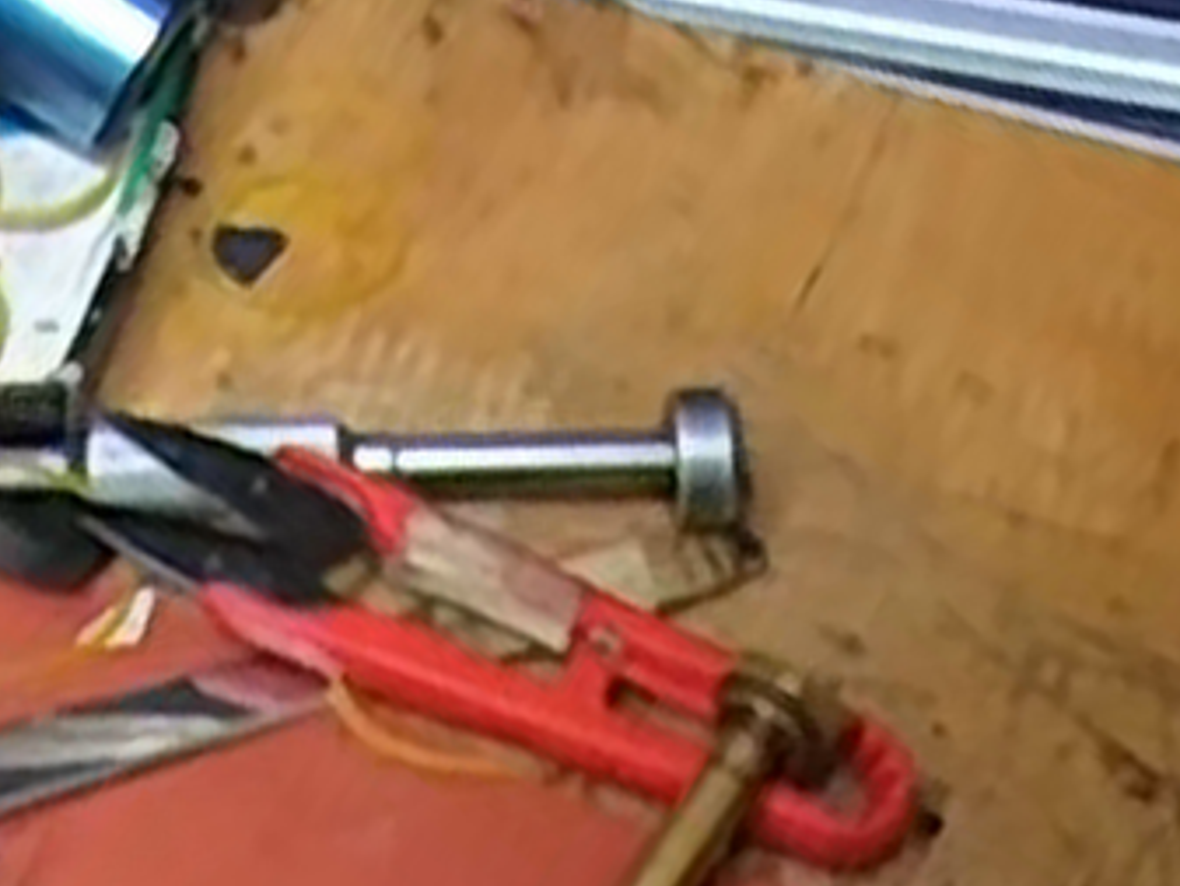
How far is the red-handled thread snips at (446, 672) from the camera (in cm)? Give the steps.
Endpoints: (92, 431), (896, 854)
True size ≈ 10.6 cm
Apparent size = sqrt((896 - 92)^2 + (854 - 431)^2) = 908 px
Focal length ≈ 2660 px
Depth = focal length * true size / apparent size = 2660 * 10.6 / 908 = 31.1 cm
